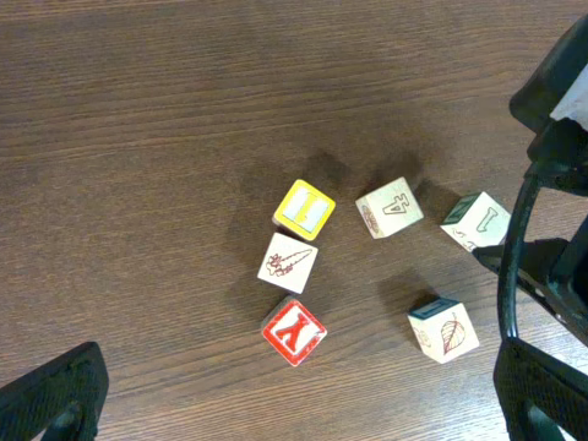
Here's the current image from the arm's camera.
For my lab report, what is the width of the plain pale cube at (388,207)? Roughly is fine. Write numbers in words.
Thirty-five millimetres
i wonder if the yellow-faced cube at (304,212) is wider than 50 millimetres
Nope
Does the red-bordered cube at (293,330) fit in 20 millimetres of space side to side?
Nope
